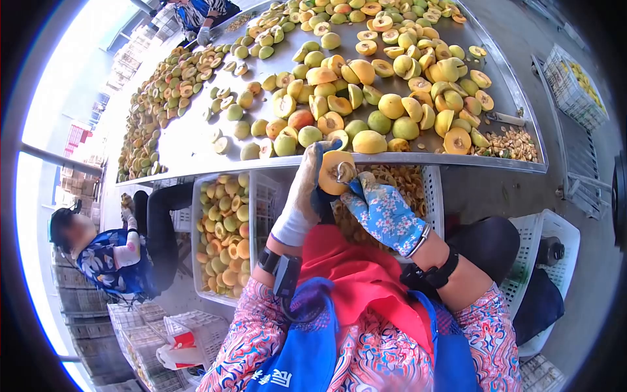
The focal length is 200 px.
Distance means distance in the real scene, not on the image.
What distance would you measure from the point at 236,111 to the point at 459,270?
0.673 meters

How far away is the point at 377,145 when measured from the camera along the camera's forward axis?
14.41 inches

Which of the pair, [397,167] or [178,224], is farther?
[178,224]

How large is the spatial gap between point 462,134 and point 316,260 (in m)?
0.426

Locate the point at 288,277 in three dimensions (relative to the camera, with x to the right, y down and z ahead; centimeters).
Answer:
(-5.0, 11.2, 27.9)

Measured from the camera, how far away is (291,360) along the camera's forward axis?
0.173 metres

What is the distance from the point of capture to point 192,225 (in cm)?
74.6

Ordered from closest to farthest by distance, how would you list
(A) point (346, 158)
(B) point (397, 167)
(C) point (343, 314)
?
(C) point (343, 314), (A) point (346, 158), (B) point (397, 167)

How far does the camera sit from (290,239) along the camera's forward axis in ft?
1.040

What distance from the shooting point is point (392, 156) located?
356mm

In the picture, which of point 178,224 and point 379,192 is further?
point 178,224

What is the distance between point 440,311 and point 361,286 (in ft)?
0.431

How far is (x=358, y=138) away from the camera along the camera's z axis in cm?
38.5

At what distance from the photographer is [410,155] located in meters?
0.350

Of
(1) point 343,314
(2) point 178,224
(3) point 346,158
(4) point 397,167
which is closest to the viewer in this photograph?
(1) point 343,314

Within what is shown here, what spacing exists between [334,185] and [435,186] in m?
0.363

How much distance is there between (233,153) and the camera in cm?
55.7

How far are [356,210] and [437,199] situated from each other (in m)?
0.336

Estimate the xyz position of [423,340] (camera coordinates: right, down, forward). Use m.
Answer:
(0.118, 0.163, 0.171)

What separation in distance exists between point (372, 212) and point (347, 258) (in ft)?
0.713

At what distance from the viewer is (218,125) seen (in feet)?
1.990

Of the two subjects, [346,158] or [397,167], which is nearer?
[346,158]

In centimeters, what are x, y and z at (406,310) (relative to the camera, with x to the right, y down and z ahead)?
(10.5, 13.6, 20.6)
